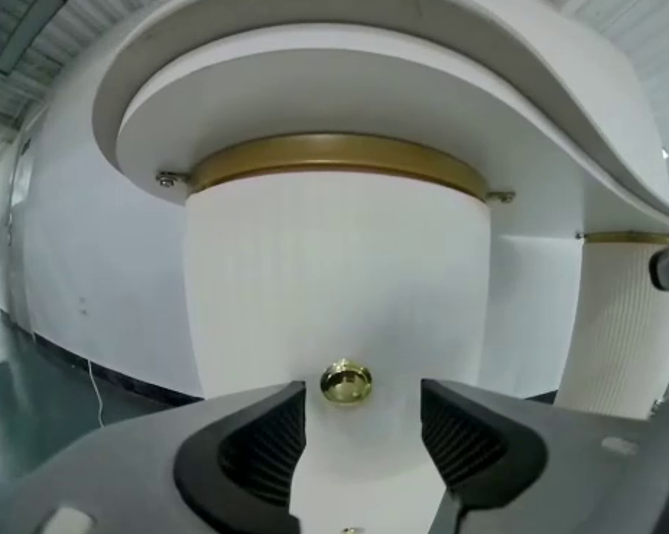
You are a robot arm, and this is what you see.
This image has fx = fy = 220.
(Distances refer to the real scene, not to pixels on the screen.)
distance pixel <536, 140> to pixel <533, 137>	0.5 cm.
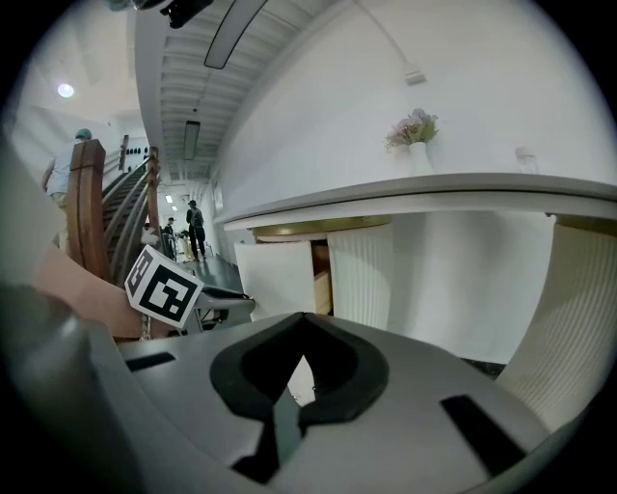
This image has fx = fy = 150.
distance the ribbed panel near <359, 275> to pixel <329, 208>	17.4 cm.
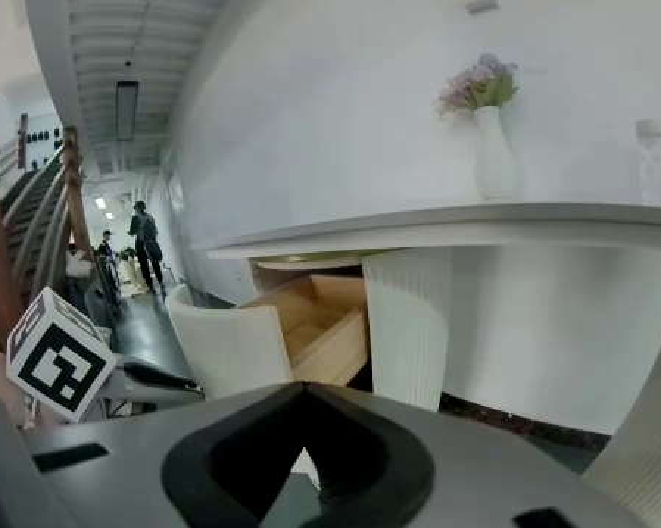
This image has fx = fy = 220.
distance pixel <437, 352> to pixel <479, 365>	41.6 cm.
